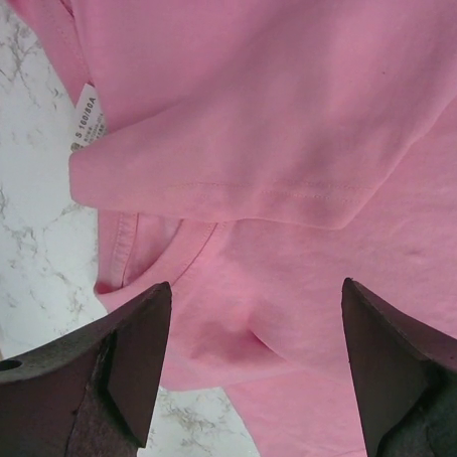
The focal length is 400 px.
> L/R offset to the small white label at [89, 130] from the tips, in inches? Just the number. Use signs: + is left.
3.6
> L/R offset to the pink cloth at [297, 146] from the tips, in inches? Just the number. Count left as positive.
-0.8
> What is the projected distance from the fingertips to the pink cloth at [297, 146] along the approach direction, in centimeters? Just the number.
8.5
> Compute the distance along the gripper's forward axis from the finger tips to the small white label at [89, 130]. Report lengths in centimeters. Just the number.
10.2
